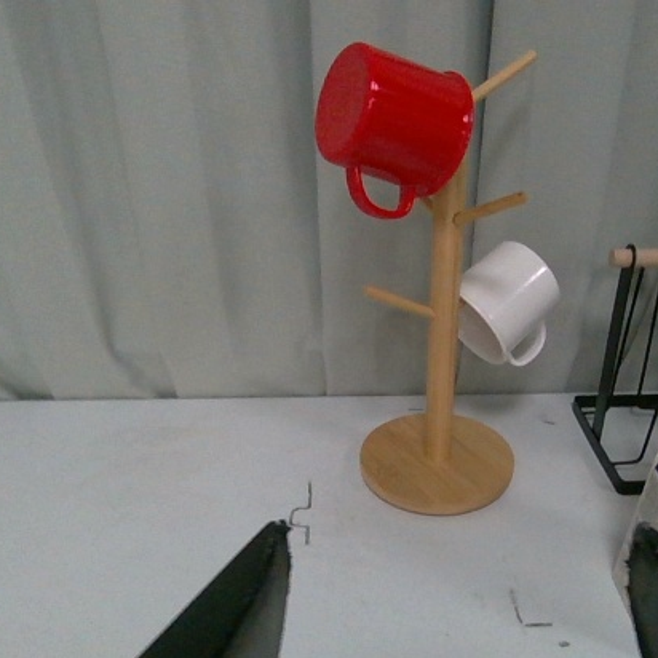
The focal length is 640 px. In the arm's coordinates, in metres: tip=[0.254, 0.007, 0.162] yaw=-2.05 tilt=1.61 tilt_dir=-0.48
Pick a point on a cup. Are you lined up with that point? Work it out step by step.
Cup: at (393, 120)
Spot straight below the gripper: below the image
Offset right in the image ≈ -0.006 m
Offset up in the image ≈ 0.287 m
Image right, in the arm's axes = (cos(yaw), sin(yaw)) = (cos(-2.05), sin(-2.05)) = (-0.461, -0.887)
Image up, in the arm's axes = (-sin(yaw), cos(yaw)) = (0.887, -0.461)
Move = offset right × image right + offset up × image up = -0.006 × (-0.461, -0.887) + 0.287 × (0.887, -0.461) = (0.257, -0.127) m
Goal = tip + move = (0.254, 0.007) + (0.257, -0.127) = (0.511, -0.120) m
Distance to move = √(0.257² + (-0.127)²) = 0.287 m
Lined up (within 0.02 m)? 0.287 ≥ 0.02, so no
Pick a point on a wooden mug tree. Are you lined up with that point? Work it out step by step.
Wooden mug tree: at (436, 462)
Spot straight below the gripper: below the image
Offset right in the image ≈ 0.036 m
Offset up in the image ≈ 0.347 m
Image right, in the arm's axes = (cos(yaw), sin(yaw)) = (cos(-2.05), sin(-2.05)) = (-0.461, -0.887)
Image up, in the arm's axes = (-sin(yaw), cos(yaw)) = (0.887, -0.461)
Move = offset right × image right + offset up × image up = 0.036 × (-0.461, -0.887) + 0.347 × (0.887, -0.461) = (0.291, -0.192) m
Goal = tip + move = (0.254, 0.007) + (0.291, -0.192) = (0.545, -0.185) m
Distance to move = √(0.291² + (-0.192)²) = 0.349 m
Lined up (within 0.02 m)? 0.349 ≥ 0.02, so no
